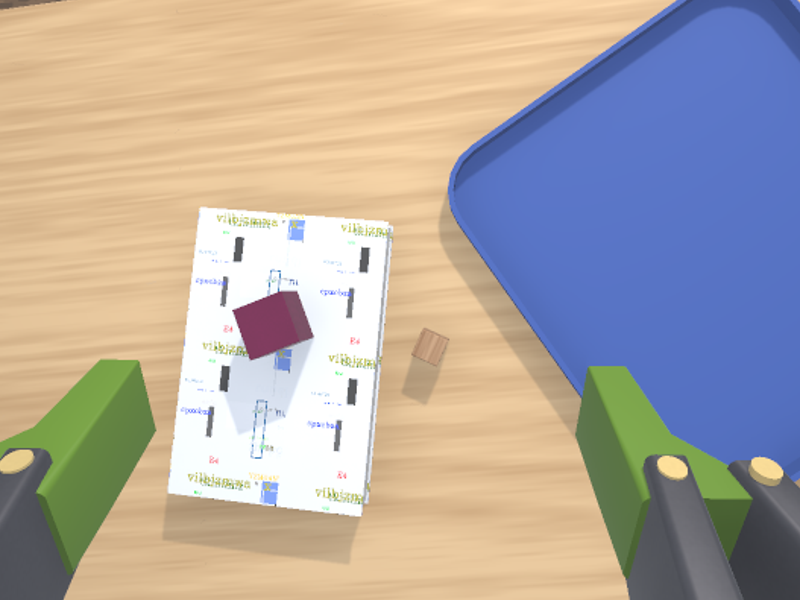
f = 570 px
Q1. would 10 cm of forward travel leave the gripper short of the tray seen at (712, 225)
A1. yes

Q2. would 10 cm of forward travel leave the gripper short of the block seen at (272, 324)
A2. yes

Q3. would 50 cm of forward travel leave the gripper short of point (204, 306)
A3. no

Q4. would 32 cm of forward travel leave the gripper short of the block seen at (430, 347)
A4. no

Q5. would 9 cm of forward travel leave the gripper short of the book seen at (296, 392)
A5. yes

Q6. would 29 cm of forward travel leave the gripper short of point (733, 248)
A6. no

